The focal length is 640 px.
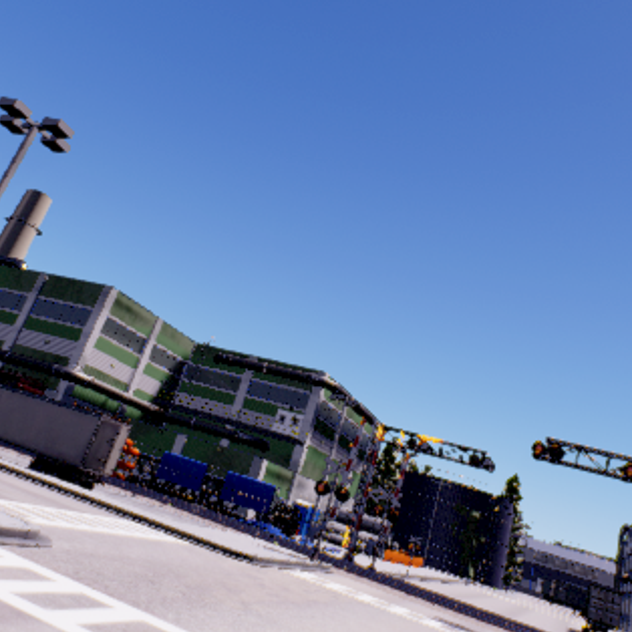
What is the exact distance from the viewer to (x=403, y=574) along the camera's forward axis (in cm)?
5168

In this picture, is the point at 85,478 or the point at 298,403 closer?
the point at 85,478

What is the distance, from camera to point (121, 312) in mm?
61475

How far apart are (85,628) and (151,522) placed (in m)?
18.8

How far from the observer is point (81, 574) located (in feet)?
46.7

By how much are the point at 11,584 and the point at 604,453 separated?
28794 mm

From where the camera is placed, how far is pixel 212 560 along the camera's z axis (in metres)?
23.9

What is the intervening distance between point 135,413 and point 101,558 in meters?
51.3

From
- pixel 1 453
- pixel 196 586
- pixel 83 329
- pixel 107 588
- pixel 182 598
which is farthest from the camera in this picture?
pixel 83 329

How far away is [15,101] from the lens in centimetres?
1757

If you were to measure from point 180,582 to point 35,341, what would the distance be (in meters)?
48.6

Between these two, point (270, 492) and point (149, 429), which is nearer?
point (270, 492)

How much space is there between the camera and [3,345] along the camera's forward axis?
6125 cm

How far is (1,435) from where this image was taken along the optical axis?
124 ft

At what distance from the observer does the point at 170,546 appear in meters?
23.9

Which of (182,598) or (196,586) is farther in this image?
(196,586)

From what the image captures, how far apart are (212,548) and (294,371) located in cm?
3980

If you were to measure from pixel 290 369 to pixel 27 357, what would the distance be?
24.6 meters

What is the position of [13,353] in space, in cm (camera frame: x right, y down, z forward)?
(-2680, 301, 5861)

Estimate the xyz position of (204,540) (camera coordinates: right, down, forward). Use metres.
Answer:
(-4.46, 8.81, 27.48)

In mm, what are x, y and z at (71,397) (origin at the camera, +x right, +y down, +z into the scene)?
(-21201, 6761, 57913)

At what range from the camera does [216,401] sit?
7017 centimetres

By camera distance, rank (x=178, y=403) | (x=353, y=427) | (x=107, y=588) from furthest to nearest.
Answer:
1. (x=353, y=427)
2. (x=178, y=403)
3. (x=107, y=588)
